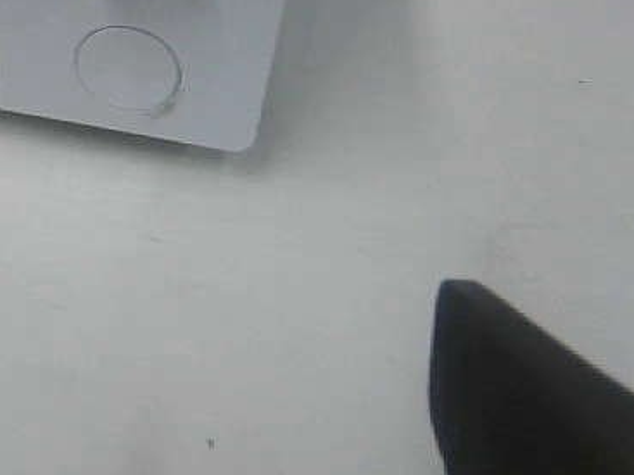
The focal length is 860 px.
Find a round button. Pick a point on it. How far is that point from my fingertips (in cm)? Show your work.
Where the fingertips would meet: at (193, 337), depth: about 12.0 cm
Round button: at (126, 69), depth: about 28.8 cm
Forward = object depth - fingertip depth = 28.8 - 12.0 = 16.8 cm
Right of the fingertips: about -2.2 cm
Down from the fingertips: about -4.6 cm
Distance = sqrt(forward^2 + right^2 + down^2) = sqrt(16.8^2 + (-2.2)^2 + (-4.6)^2) = 17.6 cm
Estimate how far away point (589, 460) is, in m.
0.08
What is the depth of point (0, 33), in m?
0.29
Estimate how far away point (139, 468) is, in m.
0.23
